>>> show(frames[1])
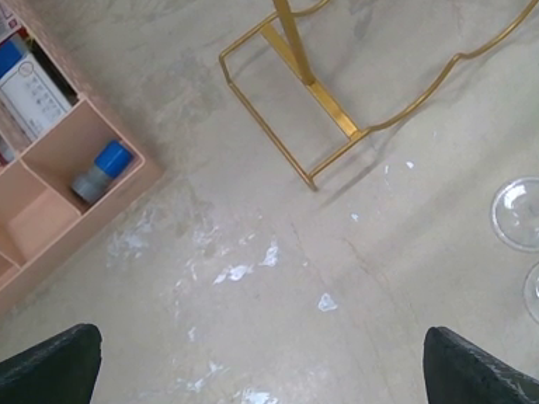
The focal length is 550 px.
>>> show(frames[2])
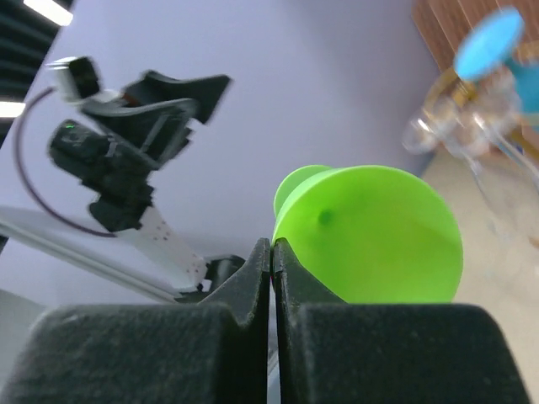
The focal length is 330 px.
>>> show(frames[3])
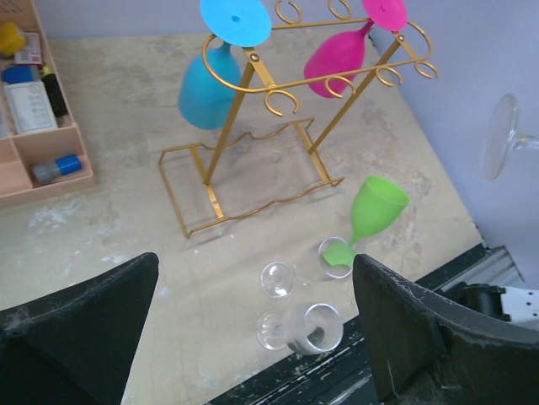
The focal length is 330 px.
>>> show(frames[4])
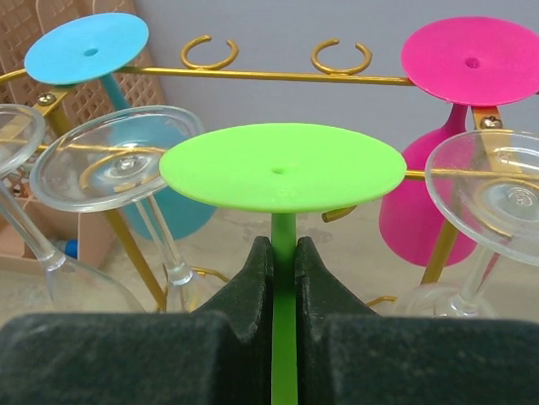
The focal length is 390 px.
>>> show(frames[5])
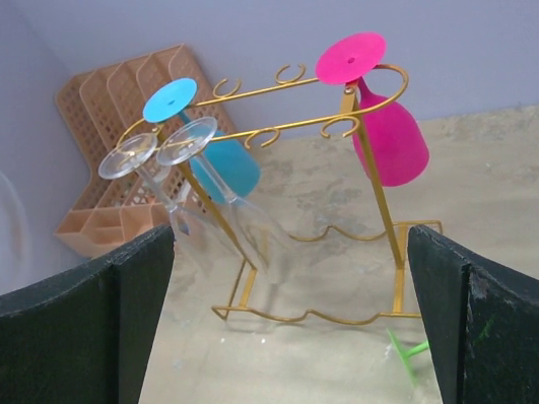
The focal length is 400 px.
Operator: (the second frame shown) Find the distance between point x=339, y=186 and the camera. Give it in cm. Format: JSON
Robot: {"estimate_cm": 14.6}
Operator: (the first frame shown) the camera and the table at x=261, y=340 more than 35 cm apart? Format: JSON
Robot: {"estimate": true}
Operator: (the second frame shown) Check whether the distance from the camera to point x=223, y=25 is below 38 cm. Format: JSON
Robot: {"estimate": false}
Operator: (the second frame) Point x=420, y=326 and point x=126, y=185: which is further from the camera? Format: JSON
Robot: {"estimate": "point x=126, y=185"}
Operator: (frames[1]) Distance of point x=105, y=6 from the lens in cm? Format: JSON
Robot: {"estimate_cm": 63.6}
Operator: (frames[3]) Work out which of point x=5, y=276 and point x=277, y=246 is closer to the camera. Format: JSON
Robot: {"estimate": "point x=5, y=276"}
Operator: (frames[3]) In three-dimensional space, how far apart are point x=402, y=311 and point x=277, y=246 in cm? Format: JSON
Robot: {"estimate_cm": 54.0}
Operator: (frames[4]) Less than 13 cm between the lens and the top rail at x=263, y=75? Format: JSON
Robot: {"estimate": false}
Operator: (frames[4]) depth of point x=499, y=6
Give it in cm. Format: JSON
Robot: {"estimate_cm": 45.2}
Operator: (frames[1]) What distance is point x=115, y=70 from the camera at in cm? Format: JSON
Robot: {"estimate_cm": 61.3}
